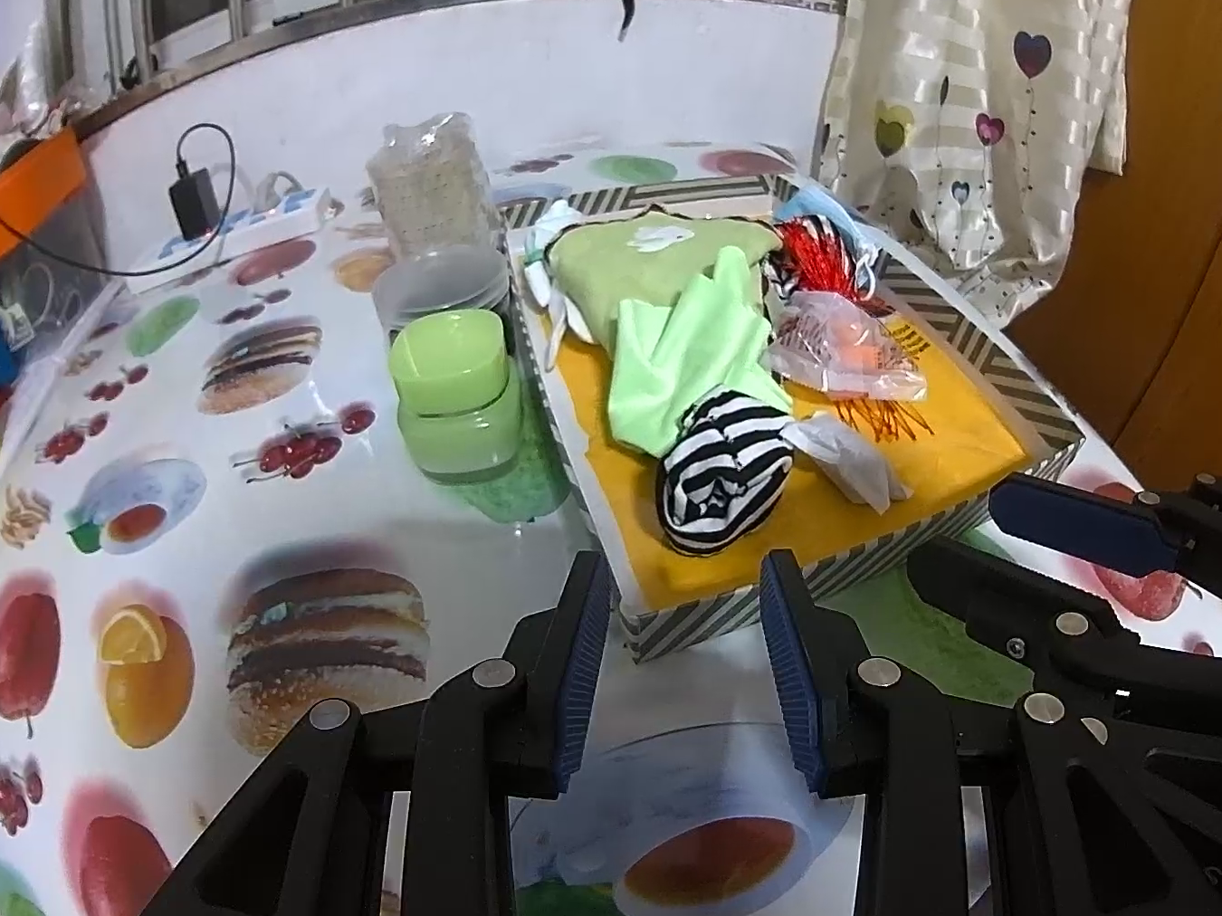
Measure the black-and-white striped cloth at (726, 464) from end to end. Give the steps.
Real size: about 6.4 cm
Opposite edges: (685, 554), (756, 400)
Size in the image = sqrt((756 - 685)^2 + (554 - 400)^2) = 170 px
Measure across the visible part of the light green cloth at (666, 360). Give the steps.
Real size: about 7.5 cm
Opposite edges: (611, 379), (769, 325)
Size in the image = sqrt((769 - 611)^2 + (379 - 325)^2) = 167 px
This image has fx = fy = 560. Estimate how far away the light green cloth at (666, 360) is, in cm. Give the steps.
Depth = focal length * real size / size in the image = 560 * 7.5 / 167 = 25.1 cm
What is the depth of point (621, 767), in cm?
15.0
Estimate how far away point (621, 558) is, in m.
0.205
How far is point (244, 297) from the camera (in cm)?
34.3
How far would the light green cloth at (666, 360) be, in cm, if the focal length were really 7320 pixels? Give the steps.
Depth = focal length * real size / size in the image = 7320 * 7.5 / 167 = 328.7 cm
